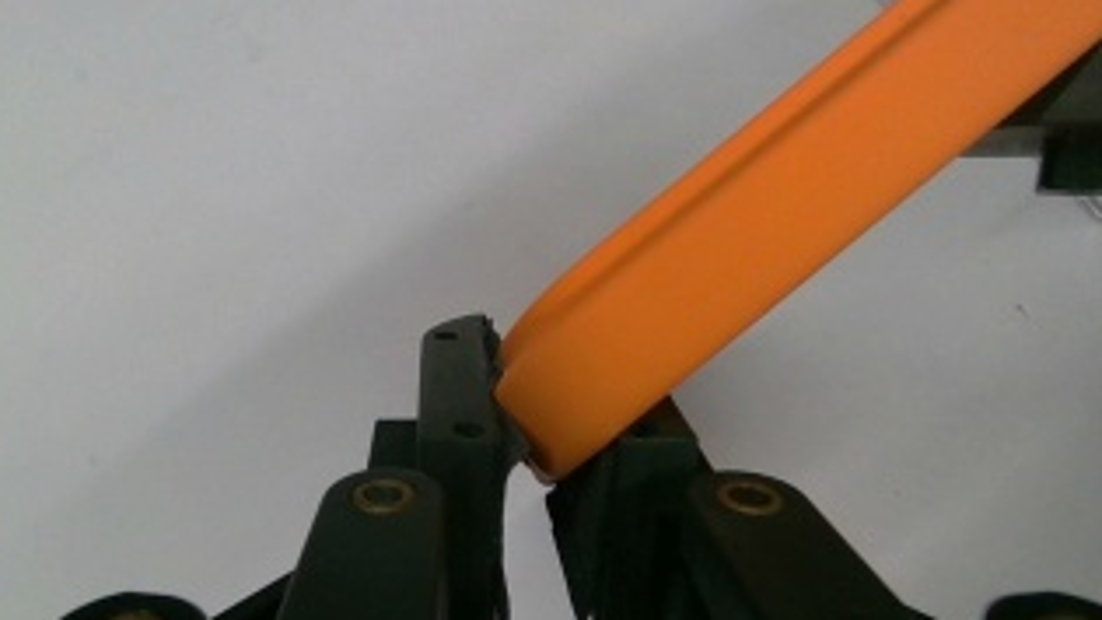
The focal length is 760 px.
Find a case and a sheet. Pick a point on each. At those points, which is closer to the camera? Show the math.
Case: pixel (799, 190), depth ≈ 8.4 cm
Sheet: pixel (82, 229), depth ≈ 26.5 cm
Compare the depths: 8.4 < 26.5
Answer: case
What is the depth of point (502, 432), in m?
0.091
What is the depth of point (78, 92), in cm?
27.2
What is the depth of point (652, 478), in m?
0.086
